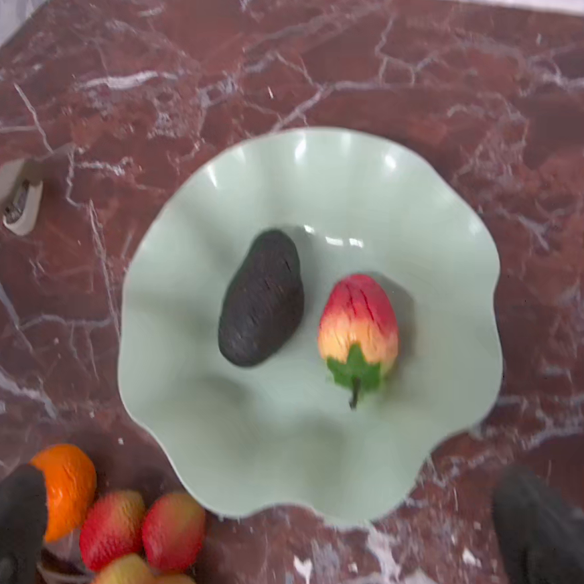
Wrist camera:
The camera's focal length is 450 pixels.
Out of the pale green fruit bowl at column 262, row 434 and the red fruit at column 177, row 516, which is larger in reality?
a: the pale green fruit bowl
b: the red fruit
a
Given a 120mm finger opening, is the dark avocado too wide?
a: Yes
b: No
b
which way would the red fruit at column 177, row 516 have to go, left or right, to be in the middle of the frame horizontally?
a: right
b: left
a
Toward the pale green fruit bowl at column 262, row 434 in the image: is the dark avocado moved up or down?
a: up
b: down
b
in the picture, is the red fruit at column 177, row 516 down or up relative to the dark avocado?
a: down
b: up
a
